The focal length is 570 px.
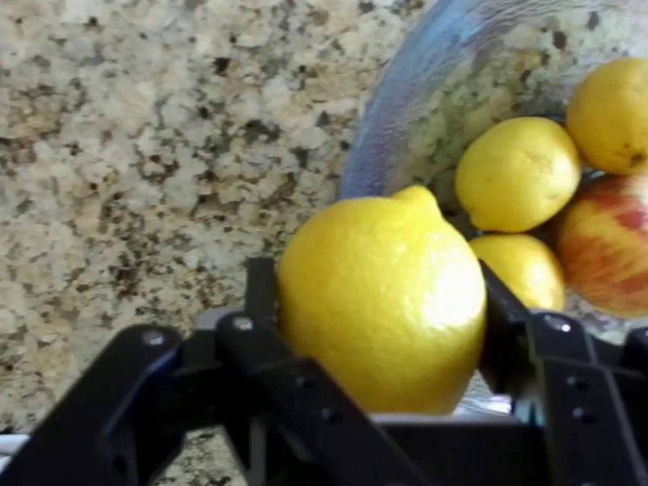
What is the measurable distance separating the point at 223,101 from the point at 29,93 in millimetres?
109

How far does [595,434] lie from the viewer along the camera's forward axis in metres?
0.089

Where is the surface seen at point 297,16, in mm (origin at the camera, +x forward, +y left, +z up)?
(322, 16, 127)

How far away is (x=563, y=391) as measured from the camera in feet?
0.326

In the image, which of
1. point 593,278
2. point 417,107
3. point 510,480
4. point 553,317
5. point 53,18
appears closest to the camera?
point 510,480

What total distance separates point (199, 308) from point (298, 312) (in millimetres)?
240

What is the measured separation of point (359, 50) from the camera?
33.4cm

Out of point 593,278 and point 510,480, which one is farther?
point 593,278

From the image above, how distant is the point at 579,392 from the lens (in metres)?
0.099

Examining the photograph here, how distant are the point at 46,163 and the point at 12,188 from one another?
2.6cm

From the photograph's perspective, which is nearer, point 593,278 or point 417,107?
point 593,278

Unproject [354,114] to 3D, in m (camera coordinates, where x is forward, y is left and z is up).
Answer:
(0.345, -0.018, 0.077)

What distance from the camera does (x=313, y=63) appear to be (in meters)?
0.331

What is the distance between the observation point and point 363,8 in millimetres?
327

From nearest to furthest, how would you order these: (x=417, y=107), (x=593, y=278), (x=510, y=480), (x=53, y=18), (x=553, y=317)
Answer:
1. (x=510, y=480)
2. (x=553, y=317)
3. (x=53, y=18)
4. (x=593, y=278)
5. (x=417, y=107)

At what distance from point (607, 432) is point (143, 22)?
299 millimetres

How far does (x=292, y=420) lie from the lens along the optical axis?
0.287ft

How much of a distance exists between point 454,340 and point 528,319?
0.017 m

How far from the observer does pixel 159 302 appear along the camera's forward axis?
1.179 ft

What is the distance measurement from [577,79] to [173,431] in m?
0.333

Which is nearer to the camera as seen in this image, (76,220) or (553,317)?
(553,317)

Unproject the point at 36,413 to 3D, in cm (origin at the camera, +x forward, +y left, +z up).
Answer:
(36.9, 19.5, -11.6)

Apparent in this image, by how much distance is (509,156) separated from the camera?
1.025ft
